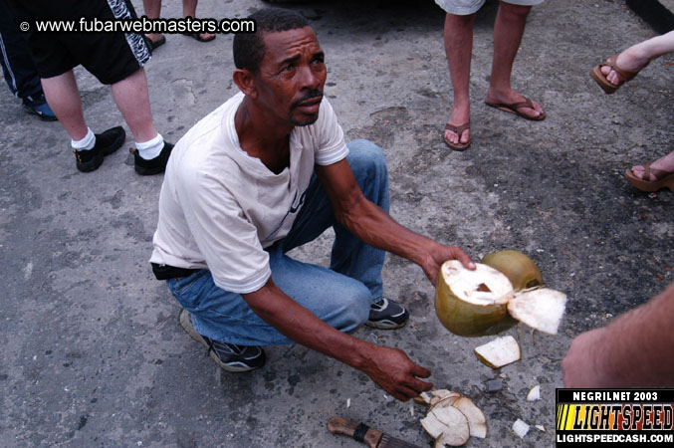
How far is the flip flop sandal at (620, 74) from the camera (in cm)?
260.0
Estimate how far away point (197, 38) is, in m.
3.76
